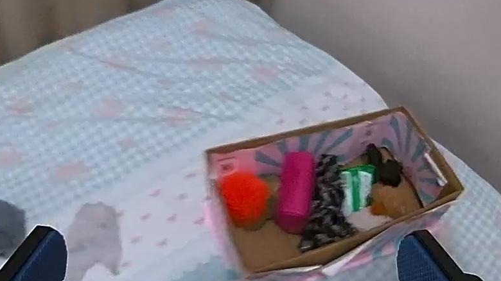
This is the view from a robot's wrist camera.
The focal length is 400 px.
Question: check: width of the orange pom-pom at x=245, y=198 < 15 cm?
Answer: yes

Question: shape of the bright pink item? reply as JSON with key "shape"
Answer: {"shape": "cylindrical"}

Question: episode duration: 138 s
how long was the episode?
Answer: 138 s

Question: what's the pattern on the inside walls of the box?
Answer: pink and blue-grey stripes

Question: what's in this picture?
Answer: An open cardboard box holding several colourful soft-looking items sits on a patterned light blue and white cloth, with dark gripper tips at the bottom edges.

